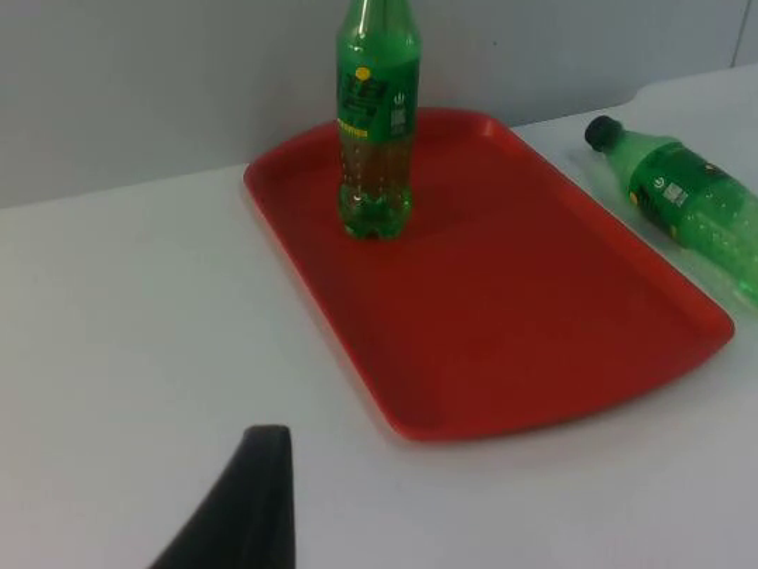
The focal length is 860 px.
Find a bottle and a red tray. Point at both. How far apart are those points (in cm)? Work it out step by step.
Bottle: at (377, 47), depth ≈ 58.1 cm
Red tray: at (515, 311), depth ≈ 61.4 cm
Difference across the image ≈ 20.6 cm
Depth difference = 61.4 - 58.1 = 3.3 cm
Distance = √(difference across the image² + depth difference²) = √(20.6² + 3.3²) = 20.9 cm
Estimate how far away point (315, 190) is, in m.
0.748
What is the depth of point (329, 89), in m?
0.756
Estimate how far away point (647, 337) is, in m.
0.591
